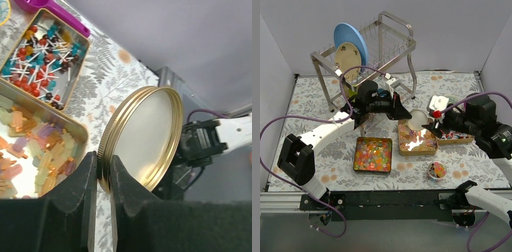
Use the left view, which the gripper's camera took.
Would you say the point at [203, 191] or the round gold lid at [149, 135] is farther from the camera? the point at [203, 191]
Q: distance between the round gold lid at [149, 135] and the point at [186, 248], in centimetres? about 14.0 cm
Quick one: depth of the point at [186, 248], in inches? about 1.2 in
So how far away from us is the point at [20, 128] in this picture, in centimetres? about 35.5 cm
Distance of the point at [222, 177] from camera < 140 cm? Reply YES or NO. YES
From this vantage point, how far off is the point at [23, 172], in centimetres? about 34.1 cm
